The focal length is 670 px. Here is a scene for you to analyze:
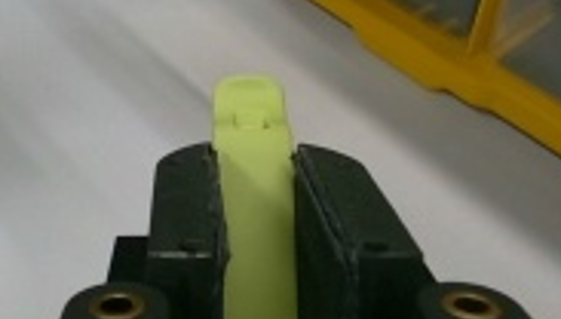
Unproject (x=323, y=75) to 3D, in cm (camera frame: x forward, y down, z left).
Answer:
(35.9, -4.5, -2.1)

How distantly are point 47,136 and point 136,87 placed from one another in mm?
55

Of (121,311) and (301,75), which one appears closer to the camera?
(121,311)

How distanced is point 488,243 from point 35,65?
9.99 inches

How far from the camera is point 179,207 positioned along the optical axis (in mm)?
85

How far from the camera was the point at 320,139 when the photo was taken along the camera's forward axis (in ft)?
1.079

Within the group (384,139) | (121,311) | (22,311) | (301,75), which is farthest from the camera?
(301,75)

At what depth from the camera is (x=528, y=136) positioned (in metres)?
0.330

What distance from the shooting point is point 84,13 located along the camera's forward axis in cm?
39.8

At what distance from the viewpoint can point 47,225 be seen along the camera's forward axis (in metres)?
0.294

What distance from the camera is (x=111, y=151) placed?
1.059ft

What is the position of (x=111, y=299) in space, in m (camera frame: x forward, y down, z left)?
(0.068, 0.015, 0.018)

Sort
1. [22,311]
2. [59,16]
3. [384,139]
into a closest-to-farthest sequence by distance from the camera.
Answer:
[22,311]
[384,139]
[59,16]

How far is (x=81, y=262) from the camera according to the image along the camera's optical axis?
0.281m

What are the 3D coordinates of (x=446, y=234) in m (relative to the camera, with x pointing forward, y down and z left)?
(0.293, 0.032, -0.069)

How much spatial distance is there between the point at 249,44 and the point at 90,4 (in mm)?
110

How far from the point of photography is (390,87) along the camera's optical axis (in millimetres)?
353

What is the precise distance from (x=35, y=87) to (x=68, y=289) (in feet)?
0.439

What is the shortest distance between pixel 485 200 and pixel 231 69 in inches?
5.76

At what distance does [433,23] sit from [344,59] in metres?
0.050

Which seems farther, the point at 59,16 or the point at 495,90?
the point at 59,16

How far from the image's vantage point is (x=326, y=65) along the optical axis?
0.364 metres

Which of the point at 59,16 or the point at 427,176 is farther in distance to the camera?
the point at 59,16
